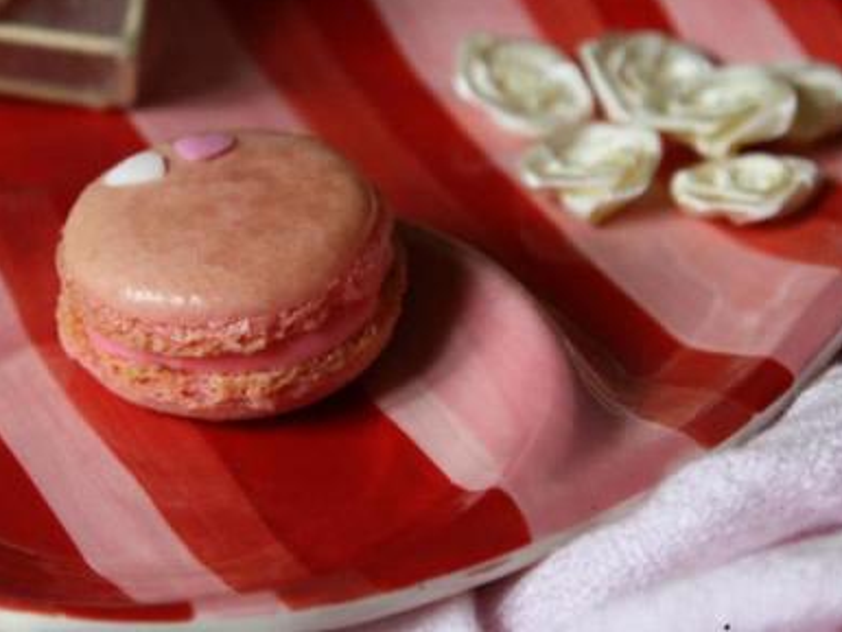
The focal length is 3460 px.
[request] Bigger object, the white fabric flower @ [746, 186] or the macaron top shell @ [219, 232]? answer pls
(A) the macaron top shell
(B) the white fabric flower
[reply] (A)
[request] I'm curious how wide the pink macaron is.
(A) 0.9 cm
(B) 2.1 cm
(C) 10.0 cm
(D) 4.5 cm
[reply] (D)
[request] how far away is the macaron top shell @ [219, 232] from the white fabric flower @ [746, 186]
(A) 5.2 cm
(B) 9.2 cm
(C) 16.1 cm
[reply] (B)
